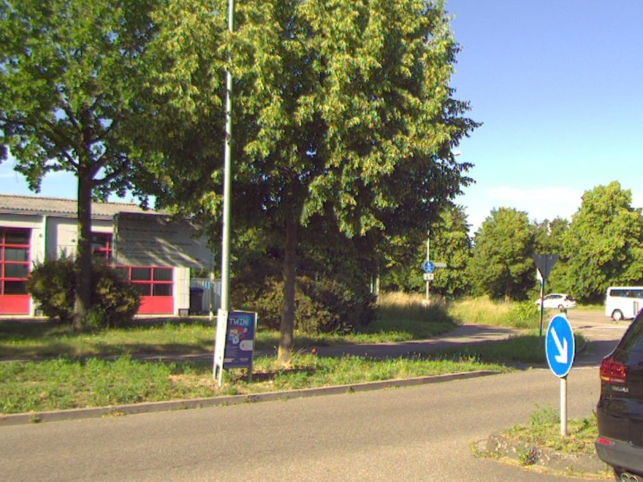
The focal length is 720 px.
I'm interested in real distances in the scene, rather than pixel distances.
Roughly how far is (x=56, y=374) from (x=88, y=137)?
34.5 feet

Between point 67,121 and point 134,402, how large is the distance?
1344 cm

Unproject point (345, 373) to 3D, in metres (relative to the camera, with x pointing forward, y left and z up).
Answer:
(12.75, -0.44, -2.28)

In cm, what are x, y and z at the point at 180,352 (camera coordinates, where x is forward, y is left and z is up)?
(1455, 280, -216)

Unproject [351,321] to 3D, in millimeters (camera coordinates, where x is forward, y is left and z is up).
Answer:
(23484, -990, -2549)

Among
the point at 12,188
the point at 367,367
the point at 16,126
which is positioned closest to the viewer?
the point at 367,367

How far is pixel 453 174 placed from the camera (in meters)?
13.4

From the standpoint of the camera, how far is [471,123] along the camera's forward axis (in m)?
13.4

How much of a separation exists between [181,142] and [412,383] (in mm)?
5649

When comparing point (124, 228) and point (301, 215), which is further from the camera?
point (124, 228)

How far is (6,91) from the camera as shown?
1725cm

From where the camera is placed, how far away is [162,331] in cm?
1901

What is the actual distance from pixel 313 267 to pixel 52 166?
8.02 m

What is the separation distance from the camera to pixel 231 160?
12.7 metres

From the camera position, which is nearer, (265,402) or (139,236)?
(265,402)

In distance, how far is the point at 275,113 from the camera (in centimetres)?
1190

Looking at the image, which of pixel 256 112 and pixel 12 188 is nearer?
pixel 256 112

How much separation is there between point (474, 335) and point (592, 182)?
171ft

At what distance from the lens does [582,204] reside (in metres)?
69.9

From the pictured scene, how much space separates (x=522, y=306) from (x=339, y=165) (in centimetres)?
2554

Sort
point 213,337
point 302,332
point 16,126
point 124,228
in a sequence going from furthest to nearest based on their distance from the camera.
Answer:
point 124,228 > point 302,332 > point 16,126 > point 213,337

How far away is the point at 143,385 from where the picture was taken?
35.3 ft

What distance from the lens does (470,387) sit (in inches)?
469
